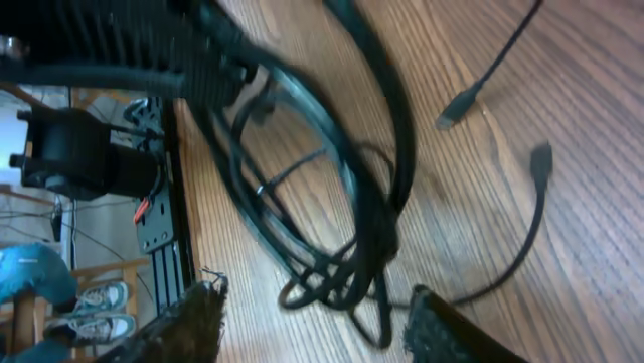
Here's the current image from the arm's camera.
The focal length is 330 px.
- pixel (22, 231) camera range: 210 cm.
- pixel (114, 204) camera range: 185 cm.
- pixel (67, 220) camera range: 207 cm.
